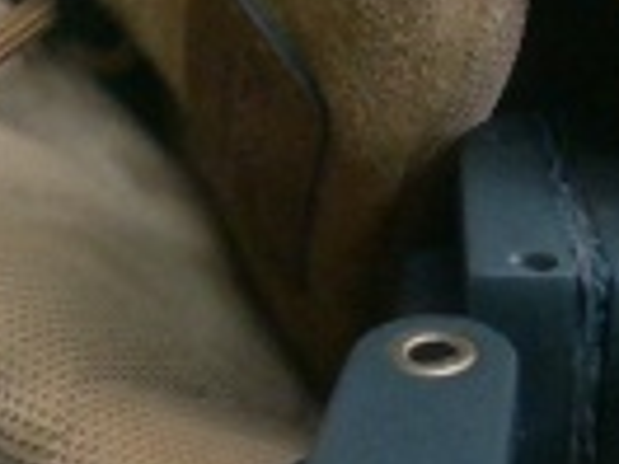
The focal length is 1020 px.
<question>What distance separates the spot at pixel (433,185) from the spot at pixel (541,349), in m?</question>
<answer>It's about 0.035 m.</answer>
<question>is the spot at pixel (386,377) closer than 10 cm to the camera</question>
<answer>Yep</answer>
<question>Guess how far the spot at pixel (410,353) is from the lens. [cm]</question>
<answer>7.6 cm or so.</answer>
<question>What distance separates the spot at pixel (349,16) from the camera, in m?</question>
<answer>The depth is 0.109 m.</answer>
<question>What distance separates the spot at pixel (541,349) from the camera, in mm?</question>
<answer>Close to 82 mm.</answer>
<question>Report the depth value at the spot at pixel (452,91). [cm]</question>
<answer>The depth is 10.6 cm.</answer>
